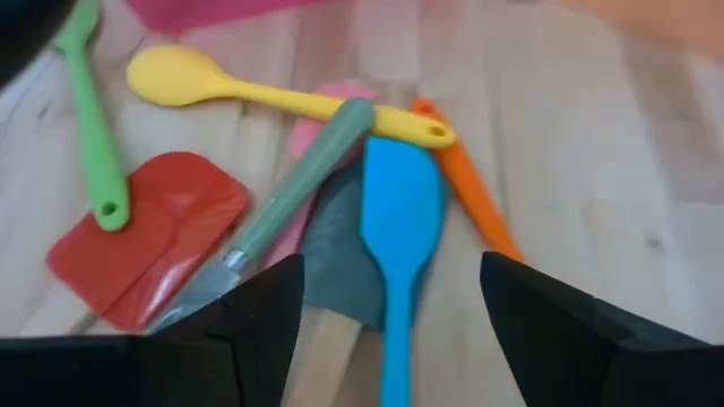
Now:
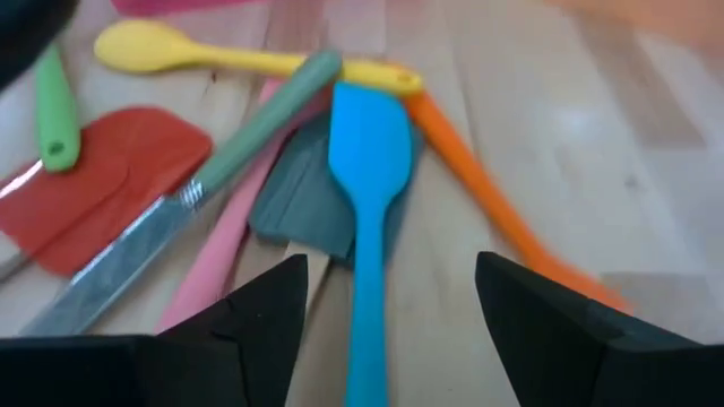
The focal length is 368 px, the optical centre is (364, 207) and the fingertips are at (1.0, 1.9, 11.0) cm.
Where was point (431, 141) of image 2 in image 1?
[459, 196]
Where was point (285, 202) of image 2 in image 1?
[321, 268]
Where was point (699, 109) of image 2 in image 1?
out of view
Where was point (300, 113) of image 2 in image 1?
[333, 168]
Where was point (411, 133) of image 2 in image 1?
[440, 194]
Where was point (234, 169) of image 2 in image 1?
[273, 234]
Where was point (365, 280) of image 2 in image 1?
[394, 345]
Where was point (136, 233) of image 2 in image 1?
[188, 294]
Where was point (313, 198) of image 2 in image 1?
[346, 265]
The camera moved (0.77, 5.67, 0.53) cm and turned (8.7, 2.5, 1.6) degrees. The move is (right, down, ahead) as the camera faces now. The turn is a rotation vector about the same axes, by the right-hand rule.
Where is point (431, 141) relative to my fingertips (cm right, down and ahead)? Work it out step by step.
Match in image 1: (459, 196)
Lens distortion: small
With the camera's turn undone = (459, 196) rotated by (-8.7, -2.5, -1.6) degrees = (443, 250)
Disparity in y = 250 - 141 = 109 px
Pixels from centre = 250 - 207 = 43 px
Depth = (focal length * move down - pixels from centre * move ahead) / disparity = (368 * 5.67 - 43 * 0.53) / 109 = (2086.56 - 22.79) / 109 = 2063.77 / 109 = 18.9 cm
Right of the camera = (x - centre x) * depth / focal length = (431 - 364) * 18.9 / 368 = 3.4 cm
Down from the camera = (y - centre y) * depth / focal length = (141 - 207) * 18.9 / 368 = -3.4 cm
Offset = (right, down, depth) - fingertips = (3.4, -3.4, 18.9) - (1.0, 1.9, 11.0) = (2.4, -5.3, 7.9) cm
Between the fingers? no
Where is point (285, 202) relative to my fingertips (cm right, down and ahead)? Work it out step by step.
Match in image 1: (321, 268)
Lens distortion: small
With the camera's turn undone = (321, 268) rotated by (-8.7, -2.5, -1.6) degrees = (305, 329)
Disparity in y = 329 - 202 = 127 px
Pixels from centre = 329 - 207 = 122 px
Depth = (focal length * move down - pixels from centre * move ahead) / disparity = (368 * 5.67 - 122 * 0.53) / 127 = (2086.56 - 64.66) / 127 = 2021.9 / 127 = 15.9 cm
Right of the camera = (x - centre x) * depth / focal length = (285 - 364) * 15.9 / 368 = -3.4 cm
Down from the camera = (y - centre y) * depth / focal length = (202 - 207) * 15.9 / 368 = -0.2 cm
Offset = (right, down, depth) - fingertips = (-3.4, -0.2, 15.9) - (1.0, 1.9, 11.0) = (-4.4, -2.1, 4.9) cm
Between the fingers? no
